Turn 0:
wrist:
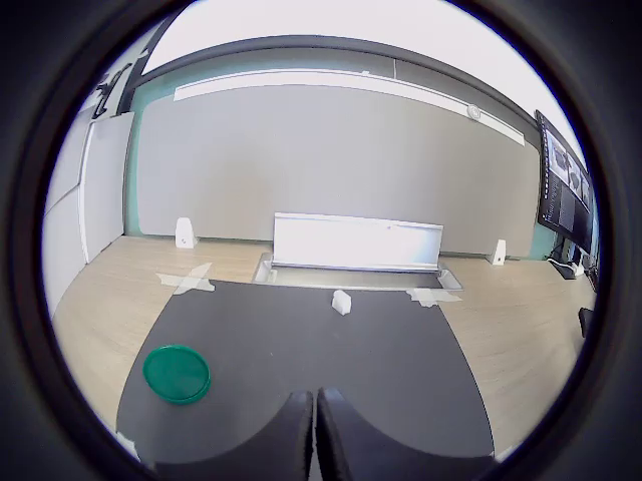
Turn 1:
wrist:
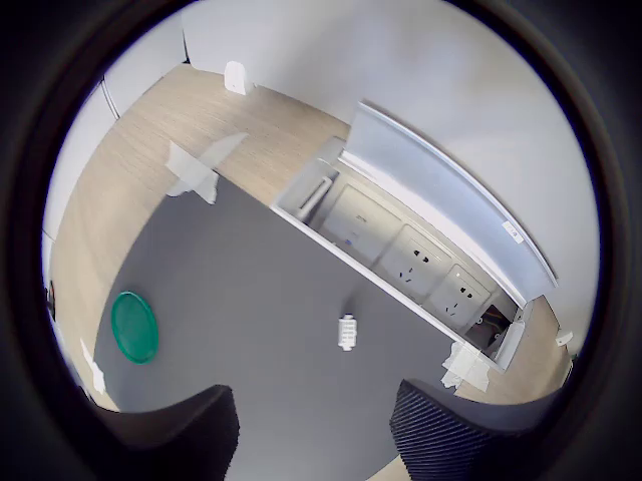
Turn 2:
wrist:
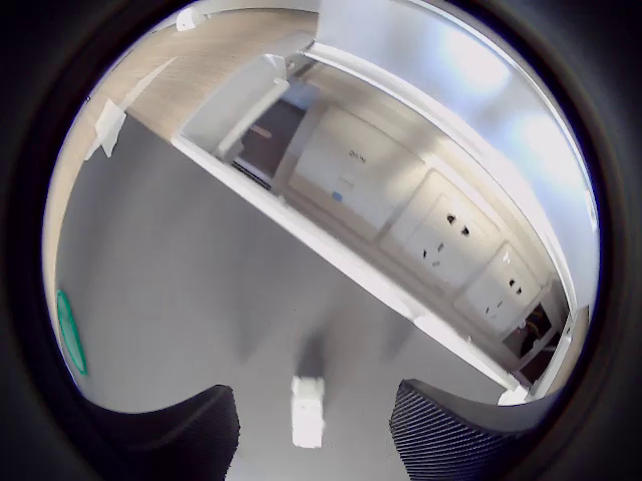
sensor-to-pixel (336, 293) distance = 4 inches
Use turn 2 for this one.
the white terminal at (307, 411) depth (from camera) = 3 inches
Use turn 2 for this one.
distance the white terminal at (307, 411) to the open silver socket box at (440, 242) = 7 inches
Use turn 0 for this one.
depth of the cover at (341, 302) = 14 inches
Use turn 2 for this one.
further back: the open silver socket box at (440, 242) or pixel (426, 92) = The open silver socket box at (440, 242)
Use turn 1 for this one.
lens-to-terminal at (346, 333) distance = 9 inches
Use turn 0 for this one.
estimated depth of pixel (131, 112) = 17 inches
